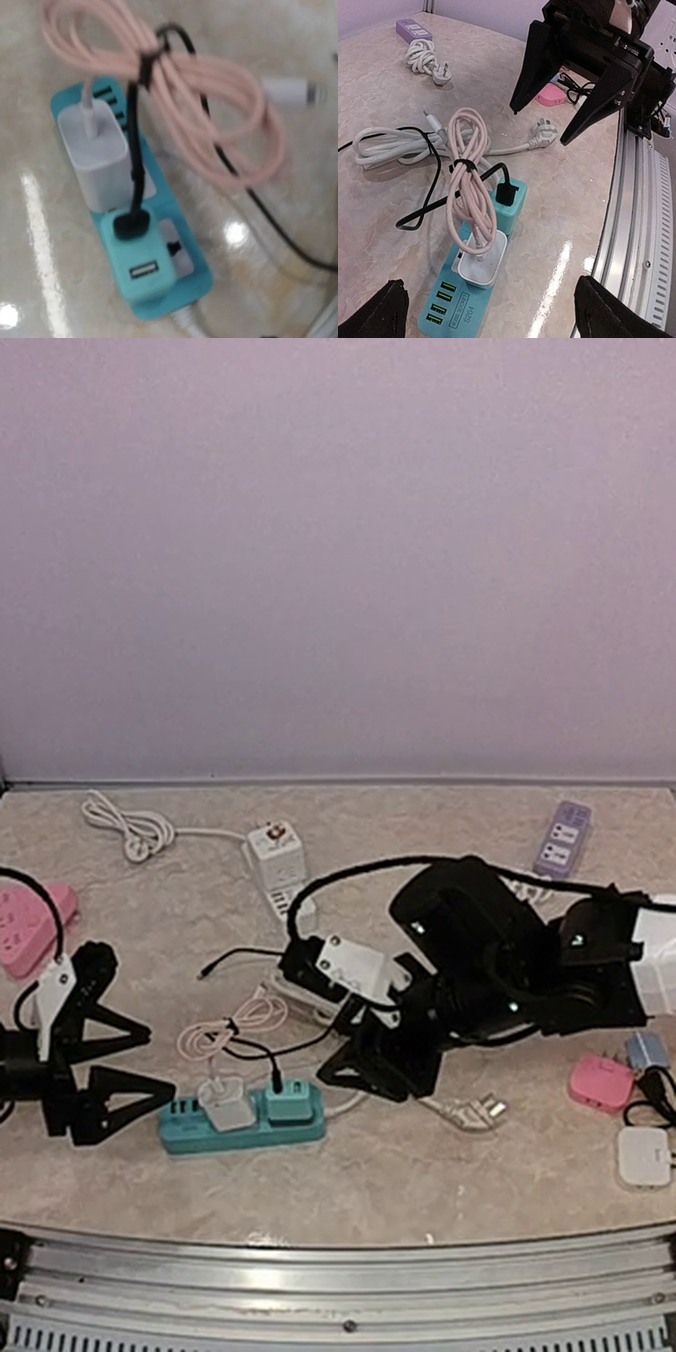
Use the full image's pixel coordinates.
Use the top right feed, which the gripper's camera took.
(1) If I want the fingers aimed exactly at the teal power strip at (x=446, y=310), how do I shift them without going forward?
Solution: left by 0.034 m; down by 0.096 m
(2) What is the separation between the fingertips and the white charger at (x=482, y=264)?
Solution: approx. 0.073 m
(3) How far does the TCP still need to travel forward to reach the level of the teal power strip at (x=446, y=310)?
Solution: approx. 0.049 m
